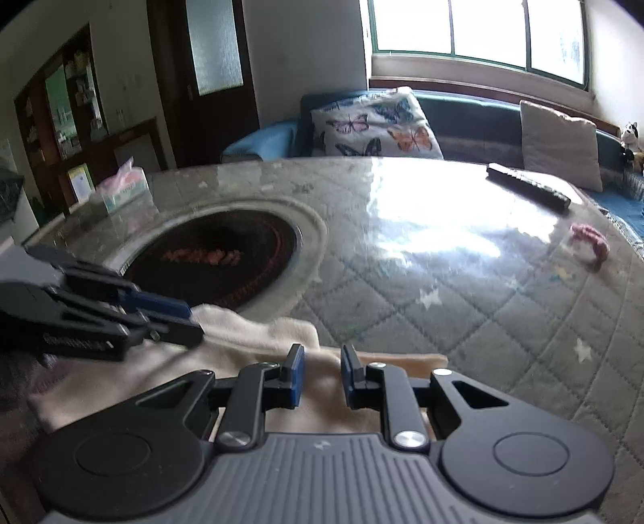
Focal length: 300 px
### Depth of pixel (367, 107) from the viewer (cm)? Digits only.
140

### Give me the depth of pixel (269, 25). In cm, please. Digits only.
141

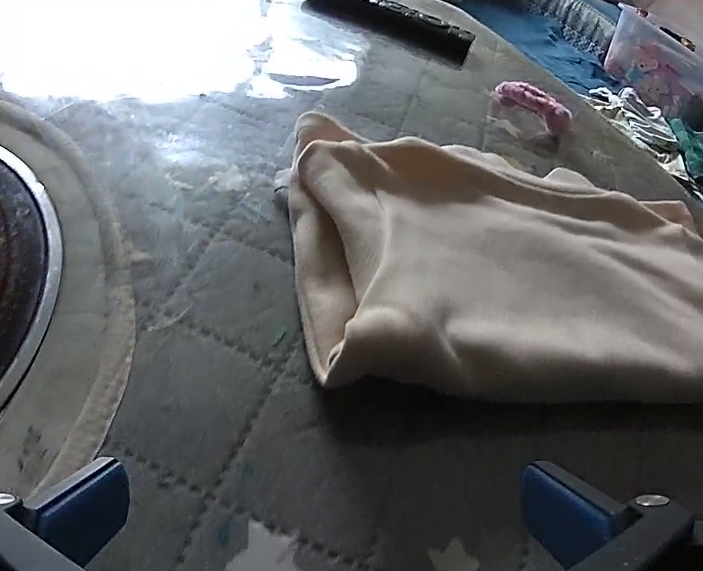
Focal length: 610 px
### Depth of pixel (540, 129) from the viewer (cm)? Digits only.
46

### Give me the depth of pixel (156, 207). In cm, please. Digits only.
26

